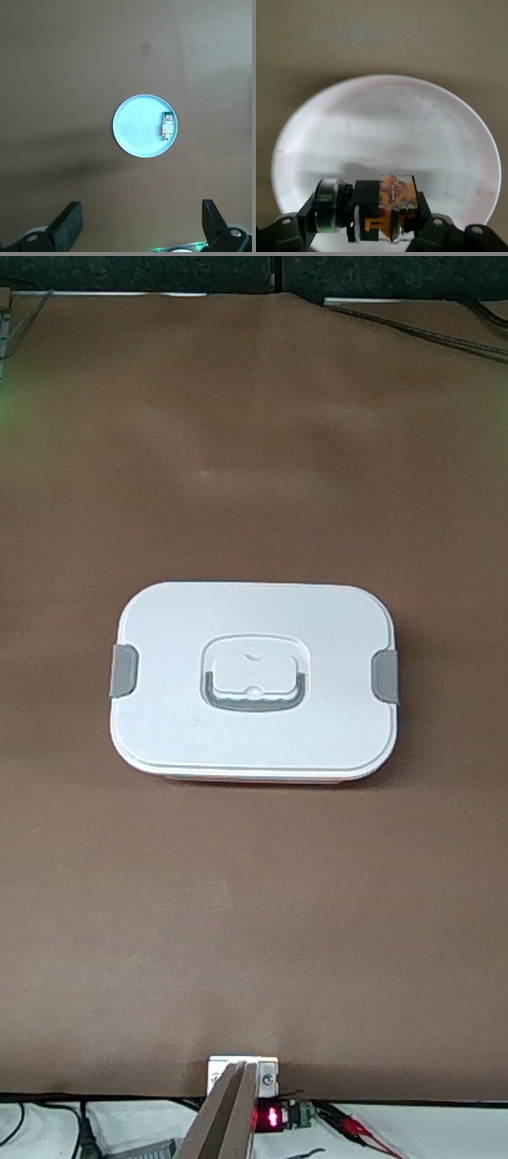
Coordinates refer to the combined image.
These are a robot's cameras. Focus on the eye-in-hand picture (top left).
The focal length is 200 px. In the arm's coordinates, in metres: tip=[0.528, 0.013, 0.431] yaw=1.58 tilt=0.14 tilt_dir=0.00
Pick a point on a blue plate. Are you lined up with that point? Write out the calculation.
Blue plate: pixel (139, 126)
Where the gripper would land: (152, 115)
Error right in the image ≈ -0.039 m
Error up in the image ≈ -0.032 m
Image right, in the arm's axes = (cos(yaw), sin(yaw)) = (cos(1.58), sin(1.58)) = (-0.009, 1.000)
Image up, in the arm's axes = (-sin(yaw), cos(yaw)) = (-1.000, -0.009)
Move = error right × image right + error up × image up = -0.039 × (-0.009, 1.000) + (-0.032) × (-1.000, -0.009) = (0.032, -0.039) m
New position = tip + move = (0.528, 0.013) + (0.032, -0.039) = (0.560, -0.026) m
Length of the move = √(0.032² + (-0.039)²) = 0.050 m
Lined up (within 0.02 m)? 0.050 ≥ 0.02, so no
